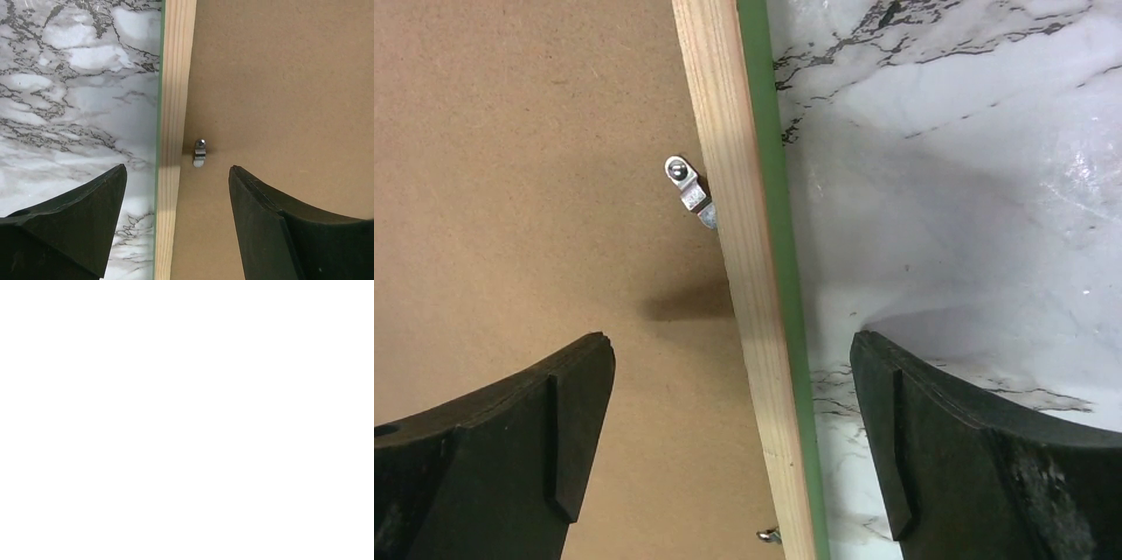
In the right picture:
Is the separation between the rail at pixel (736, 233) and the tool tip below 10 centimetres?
yes
